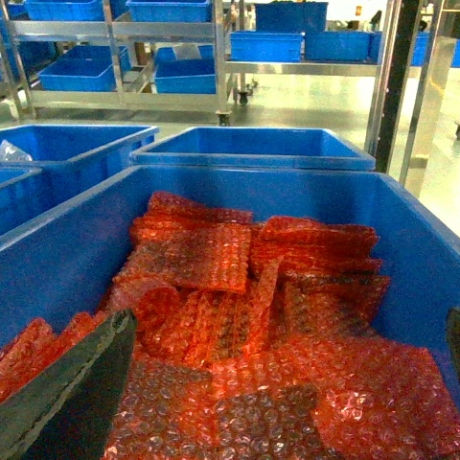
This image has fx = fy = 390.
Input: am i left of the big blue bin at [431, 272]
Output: Yep.
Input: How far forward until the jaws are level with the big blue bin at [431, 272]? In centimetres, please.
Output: 18.0 centimetres.
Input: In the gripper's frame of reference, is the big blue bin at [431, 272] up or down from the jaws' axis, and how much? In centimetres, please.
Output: 10.9 centimetres down.
